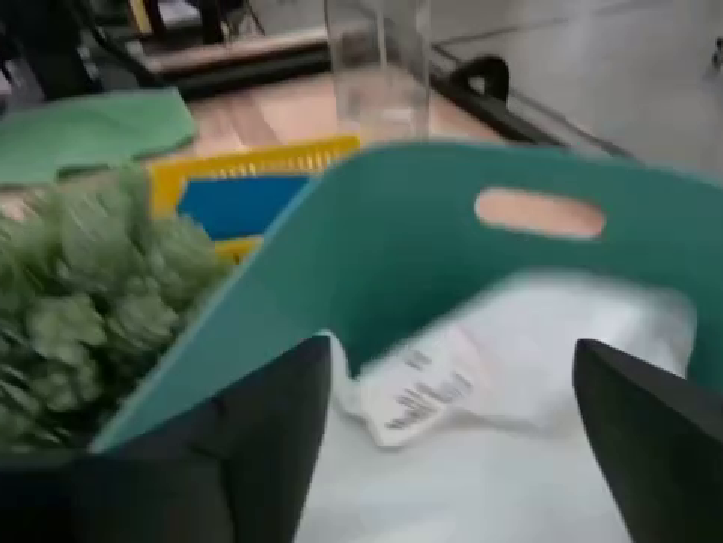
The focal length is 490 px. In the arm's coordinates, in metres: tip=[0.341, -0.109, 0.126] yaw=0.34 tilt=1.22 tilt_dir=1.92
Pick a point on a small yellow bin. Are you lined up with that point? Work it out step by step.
Small yellow bin: pixel (306, 157)
Where the gripper would land if lowered straight down: (448, 500)
Gap right in the picture ≈ -0.089 m
Gap up in the picture ≈ 0.261 m
Picture right, in the arm's axes = (cos(yaw), sin(yaw)) = (cos(0.34), sin(0.34)) = (0.943, 0.333)
Picture up, in the arm's axes = (-sin(yaw), cos(yaw)) = (-0.333, 0.943)
Move = gap right × picture right + gap up × picture up = -0.089 × (0.943, 0.333) + 0.261 × (-0.333, 0.943) = (-0.171, 0.216) m
Goal = tip + move = (0.341, -0.109) + (-0.171, 0.216) = (0.170, 0.107) m
Length of the move = √((-0.171)² + 0.216²) = 0.275 m
Lined up (within 0.02 m)? 0.275 ≥ 0.02, so no
